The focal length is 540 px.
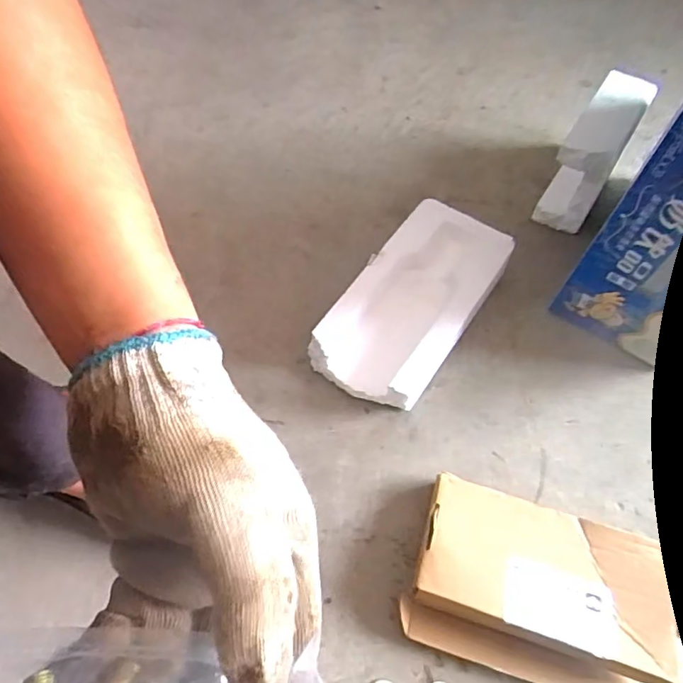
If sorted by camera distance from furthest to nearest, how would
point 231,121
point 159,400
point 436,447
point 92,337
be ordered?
point 231,121
point 436,447
point 92,337
point 159,400

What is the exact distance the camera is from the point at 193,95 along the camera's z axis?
733mm

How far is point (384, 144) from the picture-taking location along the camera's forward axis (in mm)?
694

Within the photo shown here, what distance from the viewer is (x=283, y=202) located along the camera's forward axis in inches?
24.92

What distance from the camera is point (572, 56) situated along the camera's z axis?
0.783 meters

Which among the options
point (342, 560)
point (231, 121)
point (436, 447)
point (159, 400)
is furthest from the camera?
point (231, 121)

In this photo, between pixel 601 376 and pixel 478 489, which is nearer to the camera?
pixel 478 489

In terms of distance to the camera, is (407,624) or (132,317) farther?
(407,624)

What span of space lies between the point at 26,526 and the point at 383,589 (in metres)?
0.307

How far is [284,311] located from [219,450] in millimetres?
390

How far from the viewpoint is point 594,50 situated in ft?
2.596

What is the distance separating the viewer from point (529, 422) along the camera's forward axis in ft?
1.675

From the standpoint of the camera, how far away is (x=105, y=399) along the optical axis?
200 mm

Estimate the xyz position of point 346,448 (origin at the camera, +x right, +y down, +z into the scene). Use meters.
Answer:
(0.005, 0.099, 0.495)

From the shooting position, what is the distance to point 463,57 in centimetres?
78.2

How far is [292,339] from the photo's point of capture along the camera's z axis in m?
0.548

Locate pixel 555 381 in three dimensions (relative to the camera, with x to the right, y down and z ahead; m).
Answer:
(0.213, 0.040, 0.533)

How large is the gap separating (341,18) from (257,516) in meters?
0.836

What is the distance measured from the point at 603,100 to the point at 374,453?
1.445ft

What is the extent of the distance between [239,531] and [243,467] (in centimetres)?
2.0

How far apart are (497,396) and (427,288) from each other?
0.412ft

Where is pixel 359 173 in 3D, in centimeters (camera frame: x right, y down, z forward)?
(2.2, -20.7, 66.0)

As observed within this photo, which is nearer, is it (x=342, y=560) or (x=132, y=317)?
(x=132, y=317)
